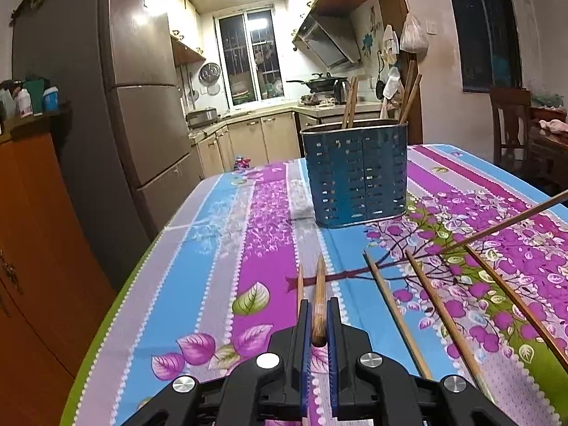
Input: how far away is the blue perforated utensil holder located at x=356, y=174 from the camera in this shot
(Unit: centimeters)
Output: 36.6 centimeters, roughly.
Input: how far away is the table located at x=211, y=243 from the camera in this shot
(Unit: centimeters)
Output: 41.4 centimeters, roughly.
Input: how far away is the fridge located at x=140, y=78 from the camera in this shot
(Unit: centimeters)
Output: 71.1 centimeters, roughly.
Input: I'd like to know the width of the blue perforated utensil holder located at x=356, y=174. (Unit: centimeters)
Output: About 14.2 centimeters.
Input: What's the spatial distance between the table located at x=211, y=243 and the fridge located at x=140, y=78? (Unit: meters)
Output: Estimated: 0.794 meters.
